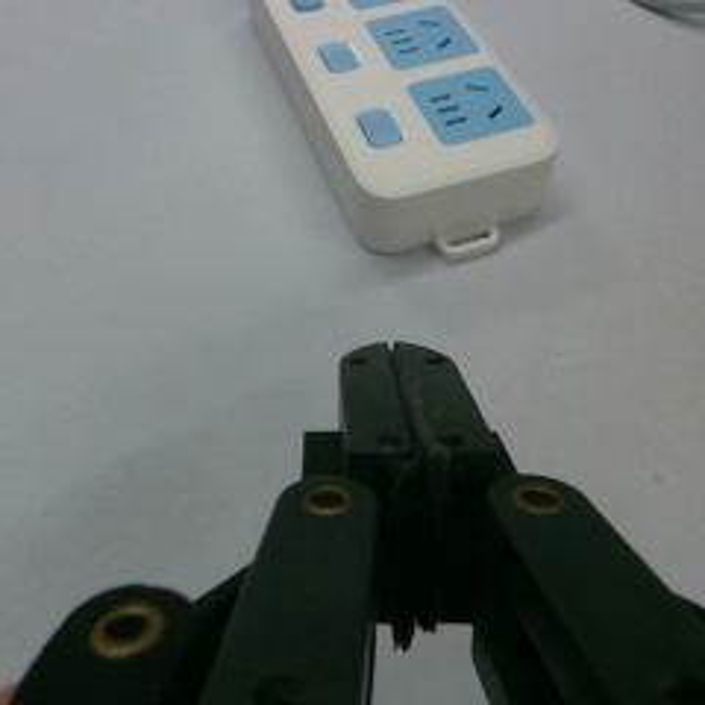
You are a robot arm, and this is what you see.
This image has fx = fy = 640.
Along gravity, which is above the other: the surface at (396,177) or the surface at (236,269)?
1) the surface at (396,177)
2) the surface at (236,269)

1

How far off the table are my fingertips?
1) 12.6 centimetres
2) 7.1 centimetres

2

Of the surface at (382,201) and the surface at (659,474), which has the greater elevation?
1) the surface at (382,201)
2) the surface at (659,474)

1

